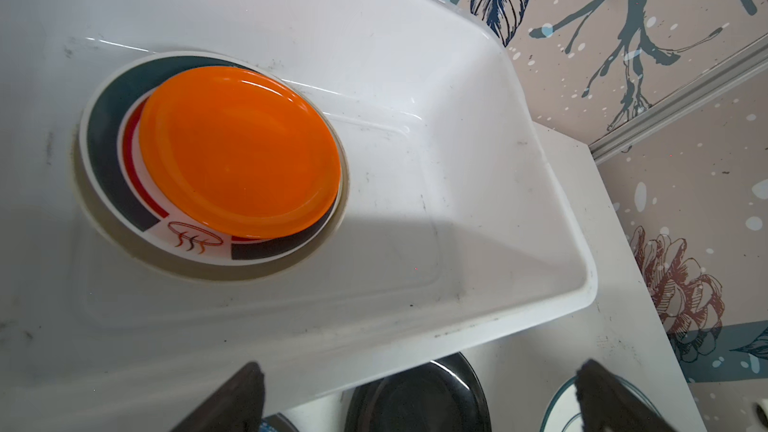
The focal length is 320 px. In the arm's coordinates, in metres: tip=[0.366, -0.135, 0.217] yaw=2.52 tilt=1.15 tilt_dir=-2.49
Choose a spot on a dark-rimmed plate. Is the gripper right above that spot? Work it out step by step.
Dark-rimmed plate: pixel (109, 137)
Where the gripper would land: (337, 393)
Error right in the image ≈ -0.138 m
Error up in the image ≈ 0.132 m
Image right, in the arm's axes = (cos(yaw), sin(yaw)) = (cos(2.52), sin(2.52)) = (-0.813, 0.582)
Image up, in the arm's axes = (-sin(yaw), cos(yaw)) = (-0.582, -0.813)
Move = error right · image right + error up · image up = -0.138 · (-0.813, 0.582) + 0.132 · (-0.582, -0.813) = (0.035, -0.188) m
Goal = tip + move = (0.366, -0.135) + (0.035, -0.188) = (0.401, -0.323) m
Length of the move = √(0.035² + (-0.188)²) = 0.191 m
Lined up (within 0.02 m)? 0.191 ≥ 0.02, so no
